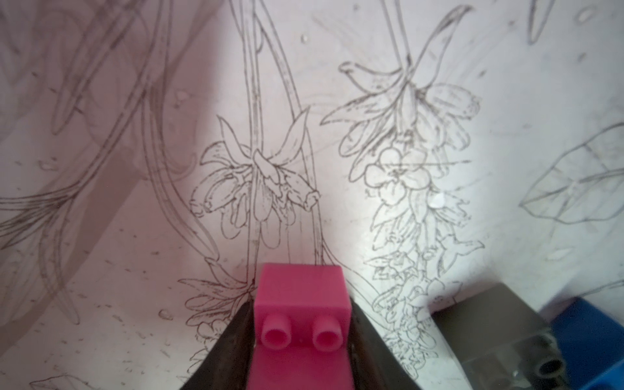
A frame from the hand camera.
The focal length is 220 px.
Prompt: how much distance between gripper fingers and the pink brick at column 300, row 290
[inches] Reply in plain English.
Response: The gap between the jaw tips and the pink brick at column 300, row 290 is about 1.0 inches.

